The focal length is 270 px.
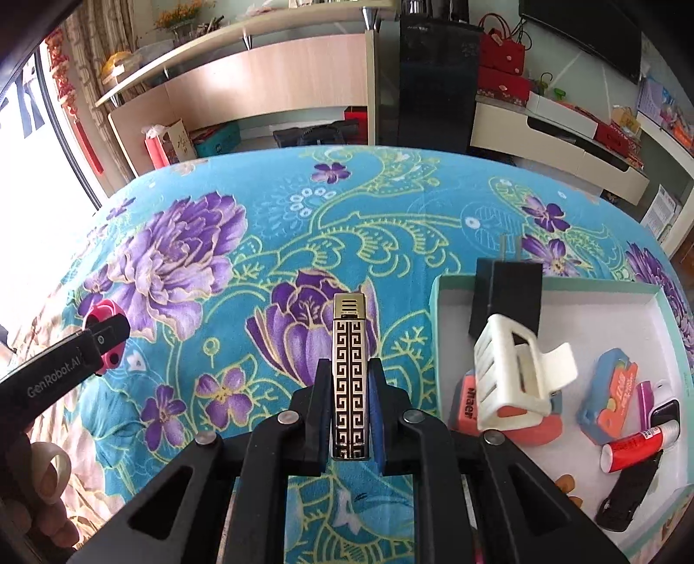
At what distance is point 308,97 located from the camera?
3.423ft

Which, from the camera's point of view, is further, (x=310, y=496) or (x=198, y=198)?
(x=198, y=198)

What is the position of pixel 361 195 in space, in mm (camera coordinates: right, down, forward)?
(16, -100, 245)

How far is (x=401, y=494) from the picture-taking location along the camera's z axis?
11.2 centimetres

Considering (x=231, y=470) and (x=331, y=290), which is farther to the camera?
(x=331, y=290)

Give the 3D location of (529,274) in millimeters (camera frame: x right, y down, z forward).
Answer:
(105, -13, 126)

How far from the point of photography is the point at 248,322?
0.18m

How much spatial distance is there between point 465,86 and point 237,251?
3.707 ft

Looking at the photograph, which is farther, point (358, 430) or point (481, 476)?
point (358, 430)

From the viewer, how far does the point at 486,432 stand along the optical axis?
67 mm

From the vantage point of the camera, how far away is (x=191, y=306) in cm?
19.0

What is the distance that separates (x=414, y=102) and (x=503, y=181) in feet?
3.02

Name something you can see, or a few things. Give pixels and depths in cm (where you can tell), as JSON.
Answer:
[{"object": "slim gold-and-black patterned lighter", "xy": [350, 339], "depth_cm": 12.0}, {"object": "watch", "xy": [102, 315]}, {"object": "black plug", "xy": [505, 295], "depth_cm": 12.9}, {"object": "red tube", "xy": [629, 451]}, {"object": "teal floral cloth", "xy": [260, 260], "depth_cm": 20.9}]

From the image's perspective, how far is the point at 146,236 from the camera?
0.25 meters

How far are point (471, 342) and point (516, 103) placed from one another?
142.9cm

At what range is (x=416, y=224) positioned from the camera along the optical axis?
0.22m

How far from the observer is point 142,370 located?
0.518 feet

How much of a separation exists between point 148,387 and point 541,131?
1.49 metres
